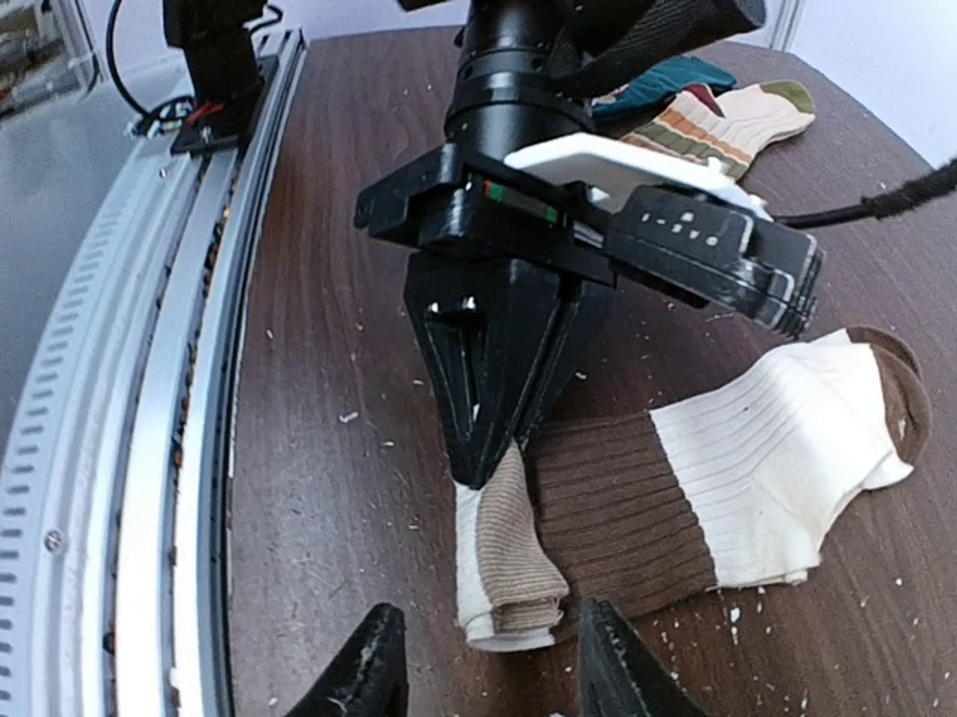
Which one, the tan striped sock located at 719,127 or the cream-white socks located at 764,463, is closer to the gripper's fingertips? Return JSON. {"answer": "cream-white socks"}
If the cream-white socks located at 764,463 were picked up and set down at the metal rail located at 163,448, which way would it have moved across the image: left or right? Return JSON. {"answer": "left"}
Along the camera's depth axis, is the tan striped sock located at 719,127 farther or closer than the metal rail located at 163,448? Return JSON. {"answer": "farther"}
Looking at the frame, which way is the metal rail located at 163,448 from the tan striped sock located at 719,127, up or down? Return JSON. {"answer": "down"}
